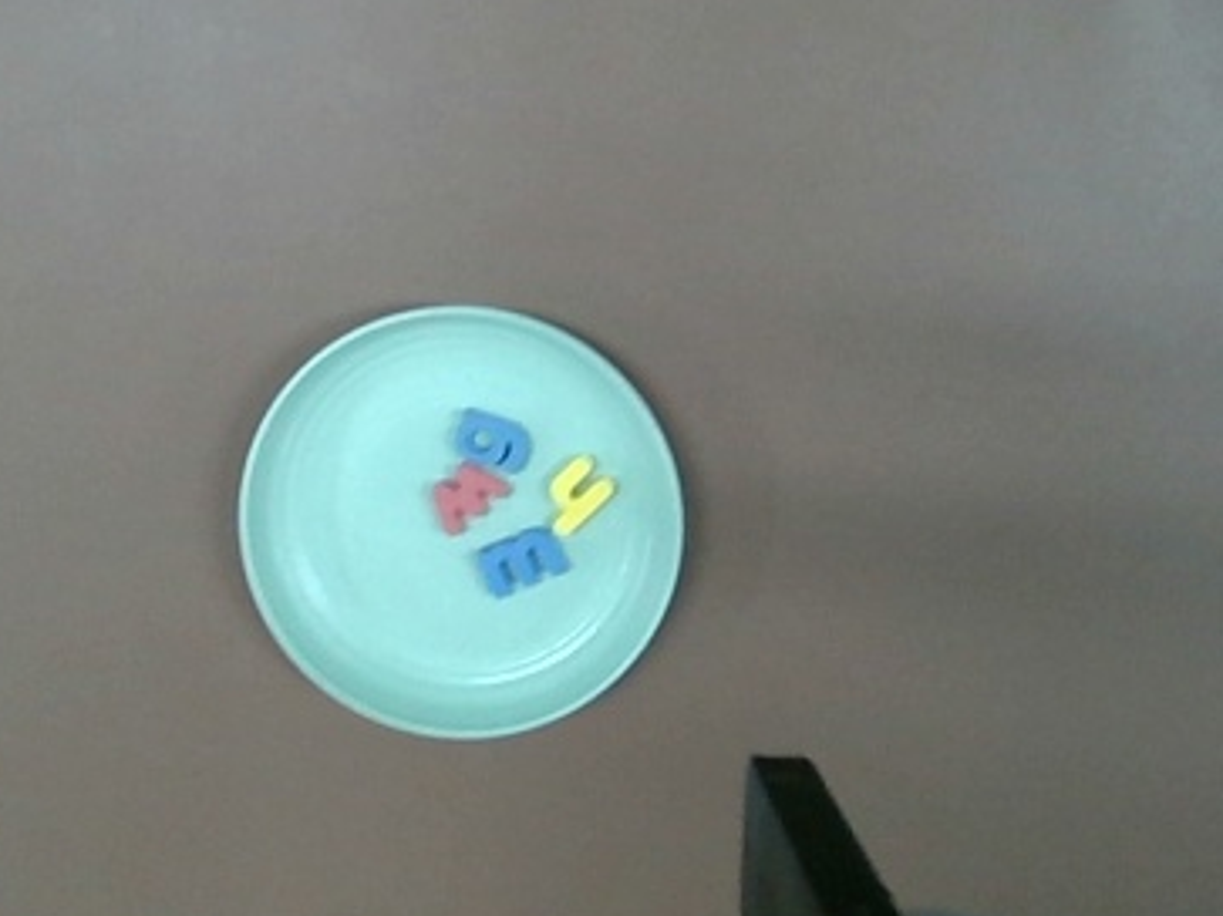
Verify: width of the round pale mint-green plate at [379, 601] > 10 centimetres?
yes
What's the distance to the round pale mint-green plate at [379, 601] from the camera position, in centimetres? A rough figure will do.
62 centimetres
